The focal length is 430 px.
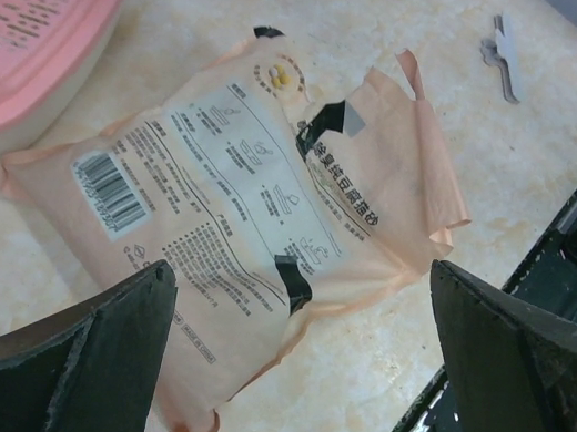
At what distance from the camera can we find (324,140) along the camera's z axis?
14.82 inches

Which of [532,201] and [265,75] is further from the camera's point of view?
[532,201]

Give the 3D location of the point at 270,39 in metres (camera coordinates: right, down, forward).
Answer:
(-0.016, -0.156, 0.382)

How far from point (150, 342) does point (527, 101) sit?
559 mm

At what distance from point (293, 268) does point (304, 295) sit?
0.094ft

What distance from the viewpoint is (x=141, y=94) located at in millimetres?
415

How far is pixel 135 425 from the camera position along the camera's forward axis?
0.12 metres

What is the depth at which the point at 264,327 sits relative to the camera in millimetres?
294

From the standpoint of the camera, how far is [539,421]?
0.08 metres

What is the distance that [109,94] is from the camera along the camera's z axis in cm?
40.7

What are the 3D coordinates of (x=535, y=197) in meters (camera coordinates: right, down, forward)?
(0.275, -0.020, 0.472)

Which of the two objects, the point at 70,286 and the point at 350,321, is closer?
the point at 70,286

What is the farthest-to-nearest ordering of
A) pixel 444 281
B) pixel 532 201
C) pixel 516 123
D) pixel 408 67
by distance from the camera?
1. pixel 516 123
2. pixel 532 201
3. pixel 408 67
4. pixel 444 281

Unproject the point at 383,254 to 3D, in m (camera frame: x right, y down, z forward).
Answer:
(0.077, 0.031, 0.352)

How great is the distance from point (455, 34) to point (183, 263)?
466 millimetres

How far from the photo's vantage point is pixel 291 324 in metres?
0.30

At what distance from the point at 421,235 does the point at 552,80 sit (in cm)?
39.1

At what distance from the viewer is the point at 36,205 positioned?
353 mm

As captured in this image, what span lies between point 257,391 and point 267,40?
0.29 metres

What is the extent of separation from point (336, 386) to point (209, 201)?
0.591 ft

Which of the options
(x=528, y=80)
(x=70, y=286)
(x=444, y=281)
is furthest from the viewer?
(x=528, y=80)

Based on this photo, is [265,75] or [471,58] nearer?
[265,75]

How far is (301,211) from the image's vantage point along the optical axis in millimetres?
339
